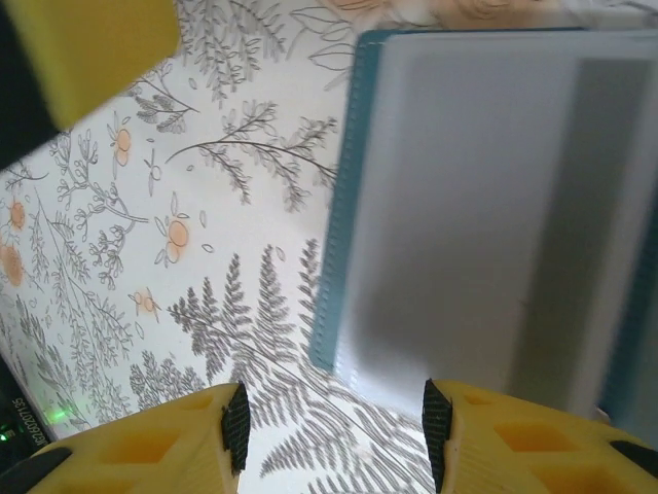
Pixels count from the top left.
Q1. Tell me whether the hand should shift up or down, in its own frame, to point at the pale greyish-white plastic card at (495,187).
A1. Up.

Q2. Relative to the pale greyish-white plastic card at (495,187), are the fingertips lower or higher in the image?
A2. Lower.

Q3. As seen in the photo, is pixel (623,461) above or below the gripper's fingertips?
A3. Below.

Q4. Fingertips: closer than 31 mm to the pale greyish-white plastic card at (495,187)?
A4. No.

